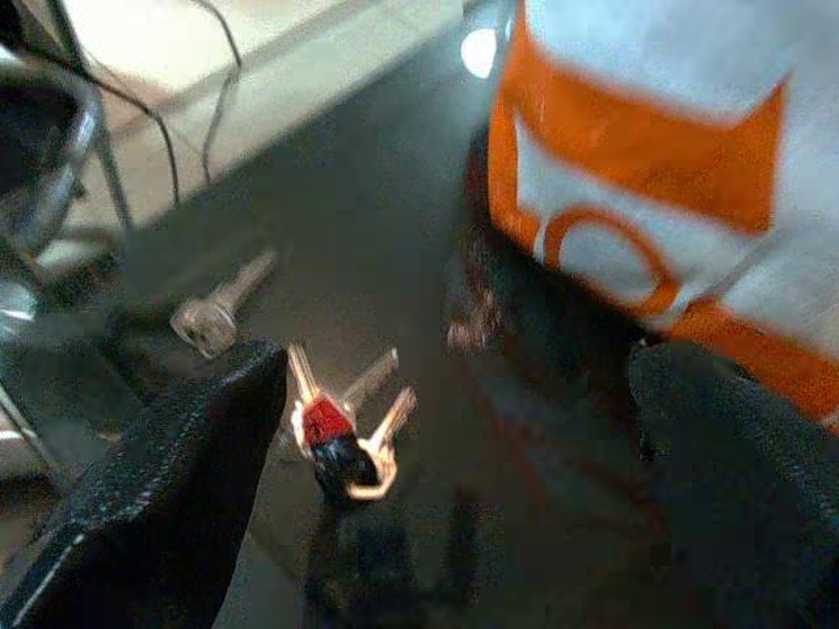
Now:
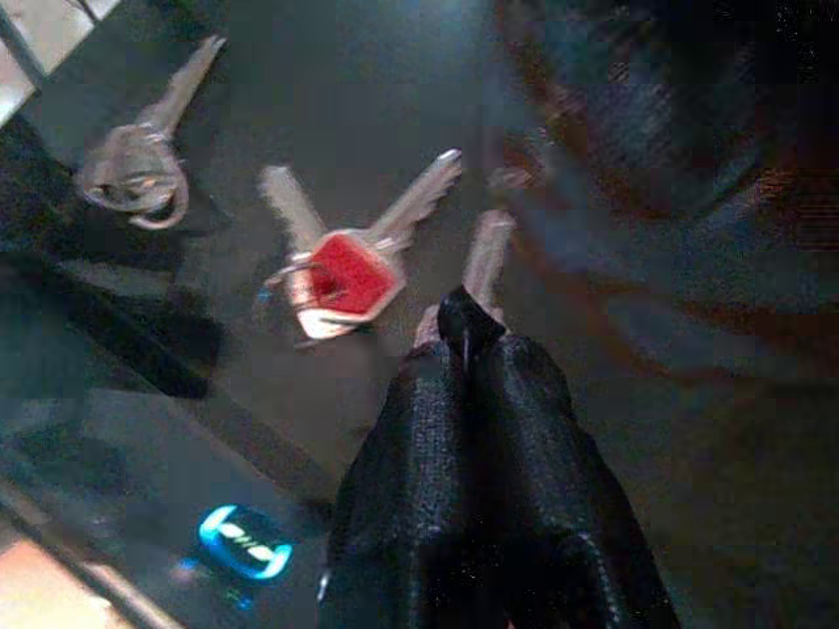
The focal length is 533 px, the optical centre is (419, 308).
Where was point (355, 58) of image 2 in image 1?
[362, 272]
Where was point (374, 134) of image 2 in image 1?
[363, 320]
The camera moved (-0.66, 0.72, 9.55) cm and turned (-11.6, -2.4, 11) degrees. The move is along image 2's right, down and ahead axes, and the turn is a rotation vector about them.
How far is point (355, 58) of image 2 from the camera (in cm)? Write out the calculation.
Same point in image 1: (362, 272)
Lens distortion: small
With the camera's turn undone = (362, 272) rotated by (11.6, 2.4, -11) degrees = (366, 172)
Shift in y = 172 − 58 = 114 px
Pixels from centre = 172 − 308 = -136 px
Depth = (focal length × move down − pixels from centre × move ahead) ÷ shift = (533 × 0.72 − (-136) × 9.55) ÷ 114 = (383.76 − (-1298.8)) ÷ 114 = 1682.56 ÷ 114 = 14.8 cm
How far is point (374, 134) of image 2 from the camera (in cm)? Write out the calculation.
Same point in image 1: (363, 320)
Lens distortion: small
With the camera's turn undone = (363, 320) rotated by (11.6, 2.4, -11) degrees = (378, 220)
Shift in y = 220 − 134 = 86 px
Pixels from centre = 220 − 308 = -88 px
Depth = (focal length × move down − pixels from centre × move ahead) ÷ shift = (533 × 0.72 − (-88) × 9.55) ÷ 86 = (383.76 − (-840.4)) ÷ 86 = 1224.16 ÷ 86 = 14.2 cm
